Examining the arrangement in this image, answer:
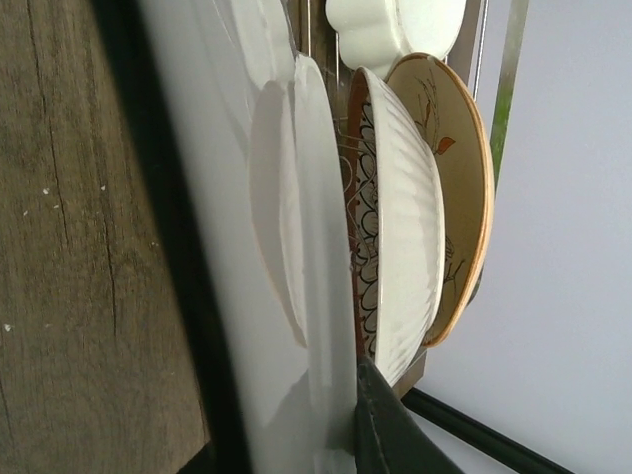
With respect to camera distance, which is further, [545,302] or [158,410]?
[545,302]

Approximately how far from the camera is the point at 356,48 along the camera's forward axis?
282 mm

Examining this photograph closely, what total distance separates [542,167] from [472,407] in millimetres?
410

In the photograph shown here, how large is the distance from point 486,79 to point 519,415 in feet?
1.672

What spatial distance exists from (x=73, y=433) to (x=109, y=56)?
0.219 meters

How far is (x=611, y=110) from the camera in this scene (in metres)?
0.454

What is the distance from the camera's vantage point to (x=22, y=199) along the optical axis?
0.184 m

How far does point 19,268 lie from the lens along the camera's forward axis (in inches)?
7.50

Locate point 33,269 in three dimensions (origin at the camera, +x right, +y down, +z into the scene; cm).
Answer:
(-14.4, 1.7, 19.5)

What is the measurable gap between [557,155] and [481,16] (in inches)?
8.37

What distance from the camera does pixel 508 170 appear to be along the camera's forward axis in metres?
0.543

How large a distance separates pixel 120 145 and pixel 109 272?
0.073 metres

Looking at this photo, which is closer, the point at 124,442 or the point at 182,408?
the point at 124,442

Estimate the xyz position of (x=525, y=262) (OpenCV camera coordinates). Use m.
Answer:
(0.298, 0.036, 0.555)

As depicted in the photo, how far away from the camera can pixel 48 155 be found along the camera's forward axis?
0.616ft

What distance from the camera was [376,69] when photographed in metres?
0.287

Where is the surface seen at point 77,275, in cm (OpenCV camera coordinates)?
(-13.1, 2.1, 21.2)

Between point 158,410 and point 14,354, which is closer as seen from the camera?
point 14,354

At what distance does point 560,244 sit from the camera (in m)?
0.520

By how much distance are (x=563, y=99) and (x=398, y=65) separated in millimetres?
335

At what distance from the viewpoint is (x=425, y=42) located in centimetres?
28.9

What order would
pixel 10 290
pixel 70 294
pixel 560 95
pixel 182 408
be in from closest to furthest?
pixel 10 290 < pixel 70 294 < pixel 182 408 < pixel 560 95

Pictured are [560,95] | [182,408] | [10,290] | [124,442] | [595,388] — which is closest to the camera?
[10,290]
